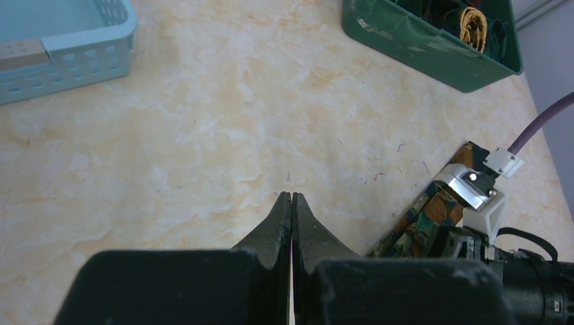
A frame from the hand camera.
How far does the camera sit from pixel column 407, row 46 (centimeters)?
43.2 centimeters
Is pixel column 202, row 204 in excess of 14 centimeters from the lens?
yep
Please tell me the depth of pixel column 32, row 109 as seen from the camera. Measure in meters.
0.250 meters
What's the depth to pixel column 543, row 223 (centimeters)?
52.2 centimeters
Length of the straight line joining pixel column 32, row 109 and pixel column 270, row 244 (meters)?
0.283 meters
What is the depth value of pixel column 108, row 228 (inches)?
9.8 inches
